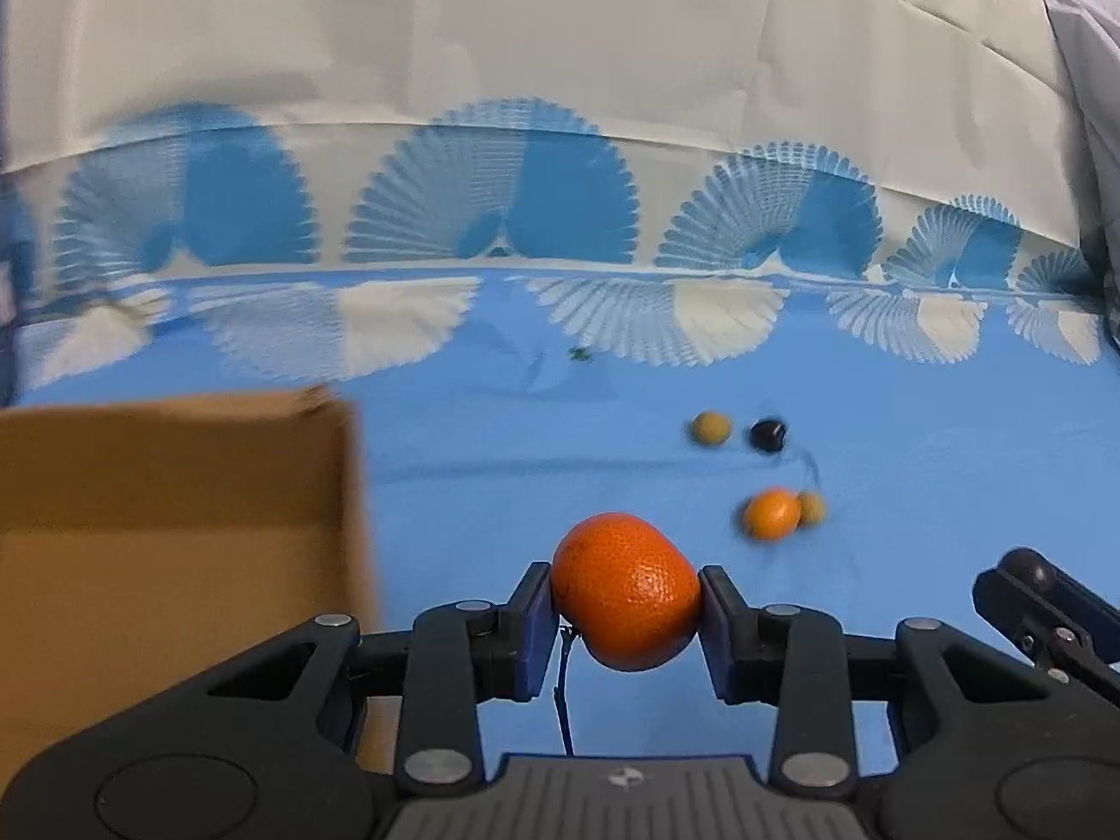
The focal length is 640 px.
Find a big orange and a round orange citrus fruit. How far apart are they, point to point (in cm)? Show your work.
Big orange: pixel (626, 588), depth ≈ 12.9 cm
Round orange citrus fruit: pixel (769, 518), depth ≈ 43.1 cm
Difference in the image plane ≈ 10.1 cm
Depth difference = 43.1 - 12.9 = 30.2 cm
Total distance = √(difference in the image plane² + depth difference²) = √(10.1² + 30.2²) = 31.8 cm
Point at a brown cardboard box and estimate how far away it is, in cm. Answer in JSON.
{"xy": [131, 546], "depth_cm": 29.4}
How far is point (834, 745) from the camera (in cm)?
6.4
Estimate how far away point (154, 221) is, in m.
0.422
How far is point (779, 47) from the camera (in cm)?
53.3
